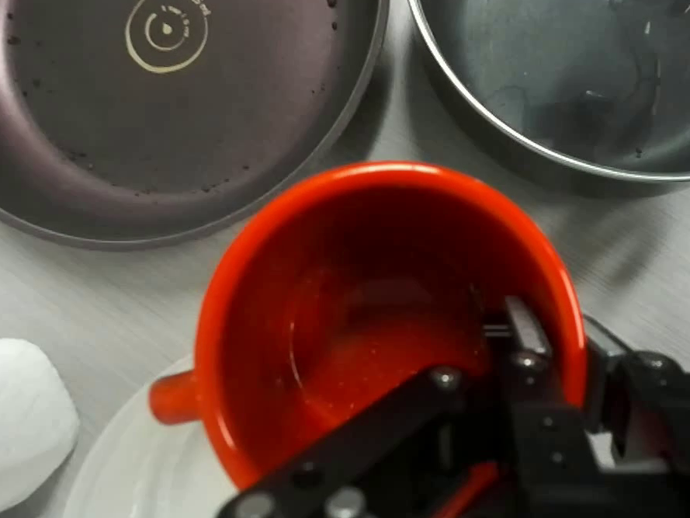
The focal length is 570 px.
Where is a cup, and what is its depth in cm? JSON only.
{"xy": [387, 252], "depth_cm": 20.3}
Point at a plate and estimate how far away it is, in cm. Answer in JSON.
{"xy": [153, 486], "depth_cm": 36.3}
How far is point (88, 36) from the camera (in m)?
0.396
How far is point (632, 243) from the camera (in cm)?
36.9
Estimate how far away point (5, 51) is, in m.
0.399
